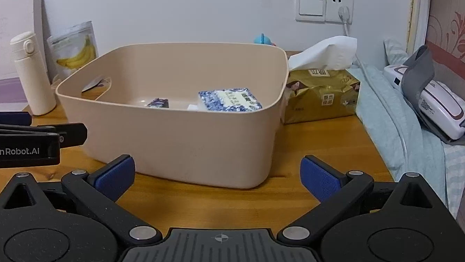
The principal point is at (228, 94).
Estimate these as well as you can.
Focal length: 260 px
What translation vector, in cm, points from the camera to the tissue pack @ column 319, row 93? Axes: x right, y down, z forward.

(15.1, -0.6, 38.1)

Tell me the x, y and z of the white flask as seen from the camera, in cm, with x right, y down, z forward.

(-39.4, -6.9, 42.3)

